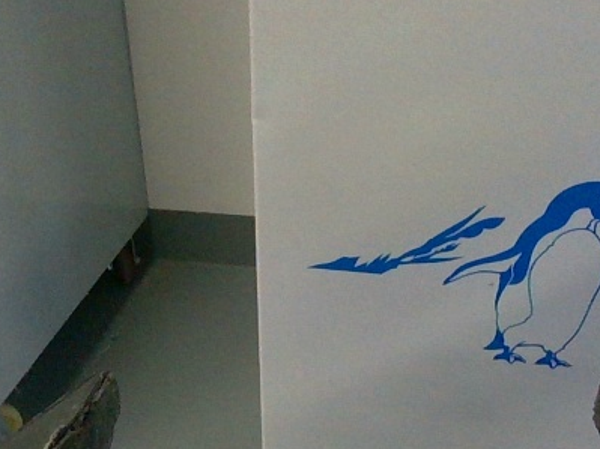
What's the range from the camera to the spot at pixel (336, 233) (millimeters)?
368 millimeters
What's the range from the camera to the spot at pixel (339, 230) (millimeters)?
366 millimeters
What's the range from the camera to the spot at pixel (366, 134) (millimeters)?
336 millimeters
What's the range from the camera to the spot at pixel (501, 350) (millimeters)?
381 millimeters
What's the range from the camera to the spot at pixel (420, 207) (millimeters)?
348 millimeters
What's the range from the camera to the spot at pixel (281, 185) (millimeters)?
360 millimeters
